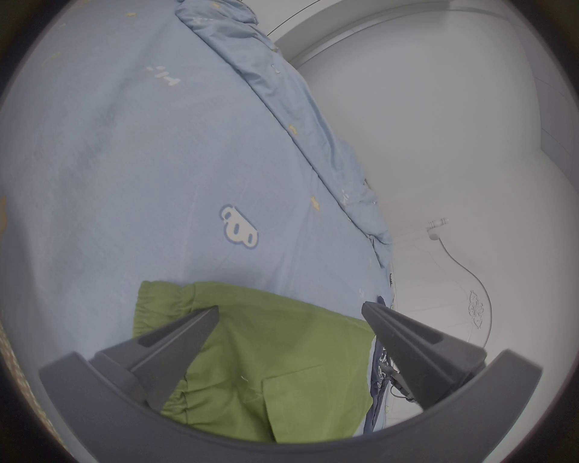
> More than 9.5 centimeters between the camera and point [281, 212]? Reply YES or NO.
YES.
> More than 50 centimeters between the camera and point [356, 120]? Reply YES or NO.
YES.
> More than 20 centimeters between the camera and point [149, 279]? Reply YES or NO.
NO.
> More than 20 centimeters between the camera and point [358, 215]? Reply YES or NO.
YES.
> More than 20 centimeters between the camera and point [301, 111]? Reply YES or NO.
YES.
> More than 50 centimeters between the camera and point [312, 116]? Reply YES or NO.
NO.
